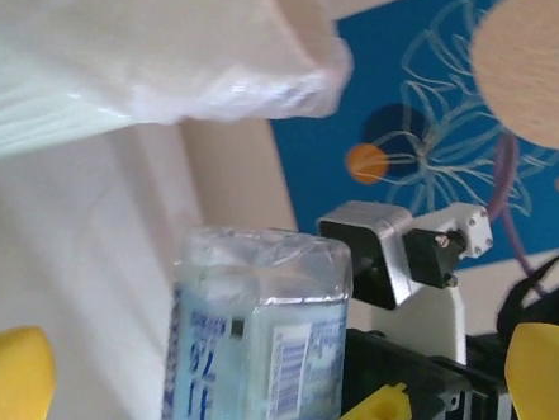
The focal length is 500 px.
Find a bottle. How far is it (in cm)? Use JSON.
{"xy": [257, 338], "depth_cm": 15.8}
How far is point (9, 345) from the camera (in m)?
0.08
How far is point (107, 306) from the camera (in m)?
0.50
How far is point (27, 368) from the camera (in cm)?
8.6
